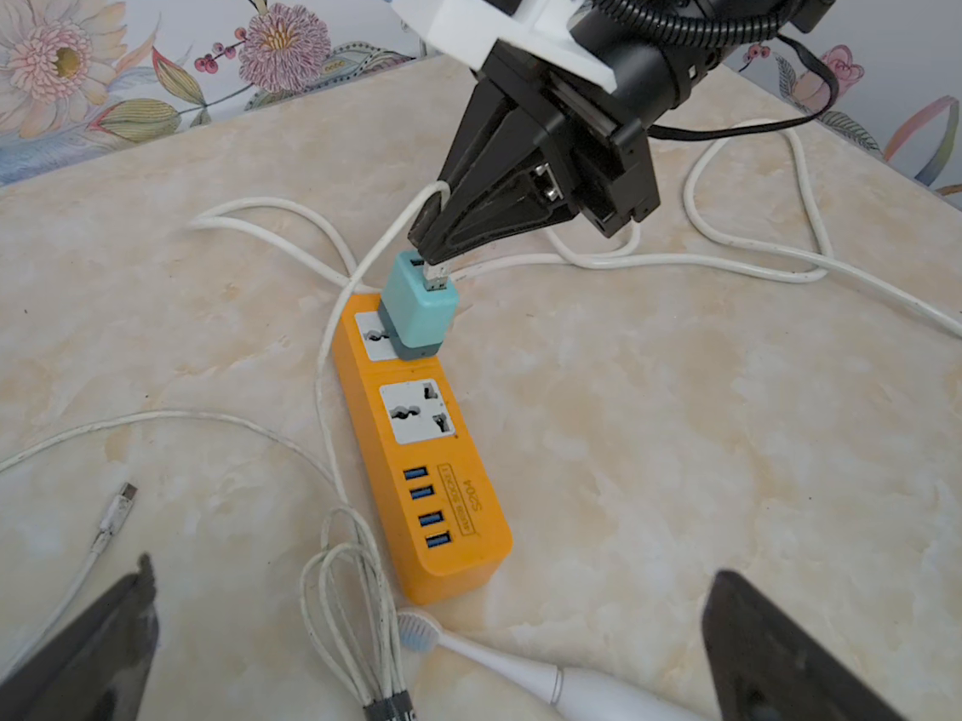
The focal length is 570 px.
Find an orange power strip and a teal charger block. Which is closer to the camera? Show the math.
Orange power strip: pixel (443, 520), depth ≈ 26.4 cm
Teal charger block: pixel (415, 311), depth ≈ 29.7 cm
Compare the depths: 26.4 < 29.7
Answer: orange power strip
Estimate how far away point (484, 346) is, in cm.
37.5
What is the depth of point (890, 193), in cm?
48.7
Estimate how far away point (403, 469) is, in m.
0.277
